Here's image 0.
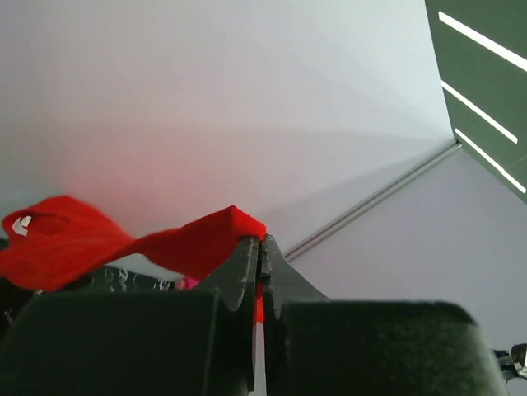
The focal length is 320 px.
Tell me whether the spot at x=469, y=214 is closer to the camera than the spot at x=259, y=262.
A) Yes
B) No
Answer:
B
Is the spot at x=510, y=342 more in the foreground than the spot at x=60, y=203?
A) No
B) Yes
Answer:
A
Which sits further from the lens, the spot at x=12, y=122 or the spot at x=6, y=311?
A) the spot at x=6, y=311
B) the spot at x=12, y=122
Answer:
A
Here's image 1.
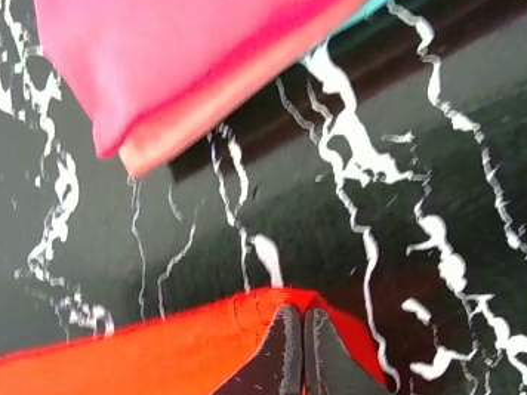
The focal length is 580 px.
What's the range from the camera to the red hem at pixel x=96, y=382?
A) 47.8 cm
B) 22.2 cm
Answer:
B
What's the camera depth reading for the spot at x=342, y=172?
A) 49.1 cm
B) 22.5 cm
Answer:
B
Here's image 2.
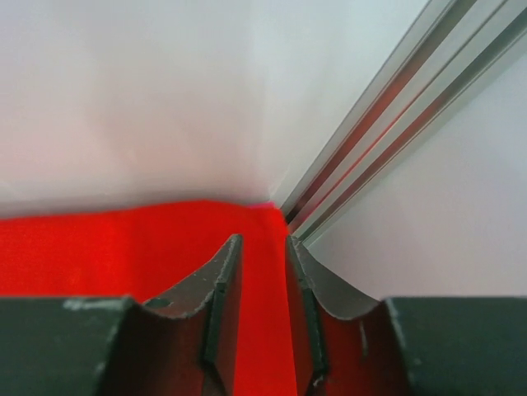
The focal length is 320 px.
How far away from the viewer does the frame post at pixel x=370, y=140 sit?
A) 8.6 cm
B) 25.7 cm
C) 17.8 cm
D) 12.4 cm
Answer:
C
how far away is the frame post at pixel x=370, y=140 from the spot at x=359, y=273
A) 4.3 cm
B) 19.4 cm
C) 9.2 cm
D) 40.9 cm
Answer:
C
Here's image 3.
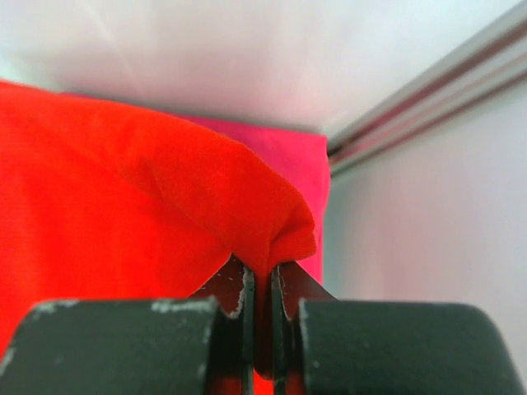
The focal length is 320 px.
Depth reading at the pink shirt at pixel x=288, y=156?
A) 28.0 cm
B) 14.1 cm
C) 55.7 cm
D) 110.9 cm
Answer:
A
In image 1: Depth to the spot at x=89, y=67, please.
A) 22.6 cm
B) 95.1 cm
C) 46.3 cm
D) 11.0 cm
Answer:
A
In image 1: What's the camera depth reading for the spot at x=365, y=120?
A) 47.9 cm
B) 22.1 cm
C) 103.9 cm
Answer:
B
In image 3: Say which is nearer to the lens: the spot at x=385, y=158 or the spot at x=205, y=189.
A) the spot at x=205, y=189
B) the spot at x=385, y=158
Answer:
A
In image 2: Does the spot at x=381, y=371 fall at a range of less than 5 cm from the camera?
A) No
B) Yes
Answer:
B
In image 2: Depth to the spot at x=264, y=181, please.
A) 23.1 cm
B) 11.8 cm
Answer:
A
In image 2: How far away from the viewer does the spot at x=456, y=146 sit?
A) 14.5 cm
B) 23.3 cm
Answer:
A
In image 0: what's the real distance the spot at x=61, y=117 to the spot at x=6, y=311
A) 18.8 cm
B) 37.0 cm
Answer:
B
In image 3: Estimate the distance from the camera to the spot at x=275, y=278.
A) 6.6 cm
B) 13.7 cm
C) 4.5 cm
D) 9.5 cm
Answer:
D
